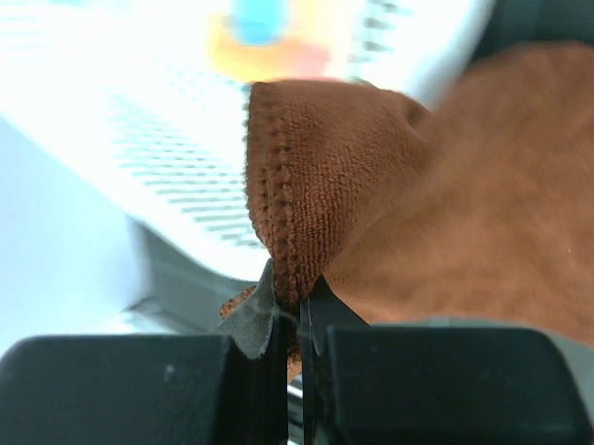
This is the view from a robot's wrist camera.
[request] Give me the range from the camera to point (116, 123).
[reply] 294 millimeters.
[request] Which is closest to the camera between point (502, 146) and point (518, 326)?
[reply] Point (502, 146).
[request] Which has the larger depth value, point (290, 191) or point (276, 29)?
[reply] Point (276, 29).
[request] Point (326, 33) — depth?
[reply] 215 millimeters.
[request] Say the depth of point (522, 138).
[reply] 195 millimeters.
[request] What's the 3D distance point (276, 29) to point (522, 138)?
[reply] 151 millimeters.
[request] How far is point (290, 191) away from point (116, 123)?
[reply] 237 millimeters.
